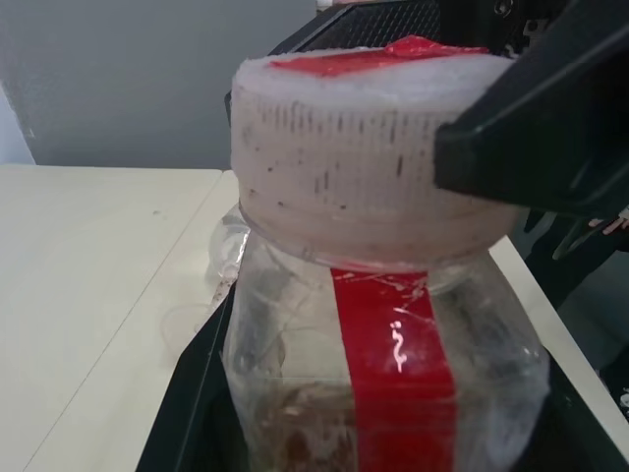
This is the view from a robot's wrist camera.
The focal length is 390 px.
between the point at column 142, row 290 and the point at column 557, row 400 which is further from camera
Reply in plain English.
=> It's the point at column 142, row 290.
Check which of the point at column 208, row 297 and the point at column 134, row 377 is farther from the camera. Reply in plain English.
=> That would be the point at column 208, row 297.
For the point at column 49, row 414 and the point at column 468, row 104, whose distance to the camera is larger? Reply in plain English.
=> the point at column 49, row 414
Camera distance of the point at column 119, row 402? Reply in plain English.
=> Somewhere near 27.7 cm.
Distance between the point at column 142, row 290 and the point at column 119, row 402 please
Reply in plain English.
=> About 12.3 cm apart.
